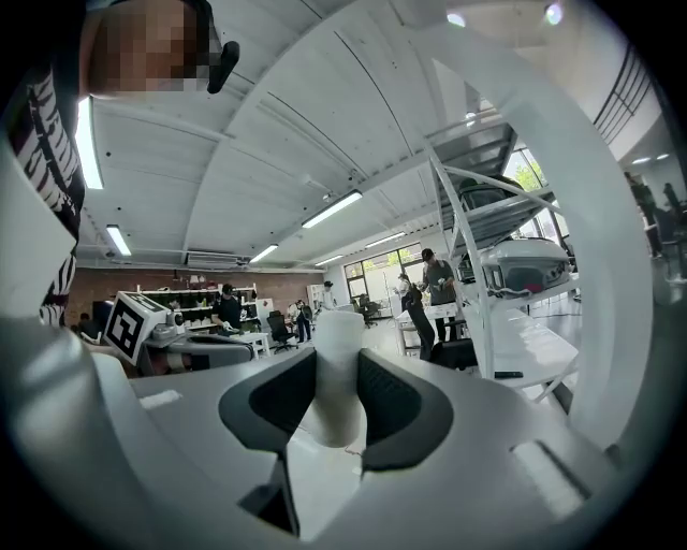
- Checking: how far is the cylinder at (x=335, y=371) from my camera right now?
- Approximately 3.6in.
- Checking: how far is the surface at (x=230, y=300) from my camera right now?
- Approximately 102.0in.
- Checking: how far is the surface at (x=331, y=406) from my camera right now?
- Approximately 3.4in.
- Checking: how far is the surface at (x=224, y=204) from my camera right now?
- Approximately 86.3in.
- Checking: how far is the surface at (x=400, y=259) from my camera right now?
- Approximately 207.2in.
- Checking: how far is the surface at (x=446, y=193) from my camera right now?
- Approximately 46.5in.
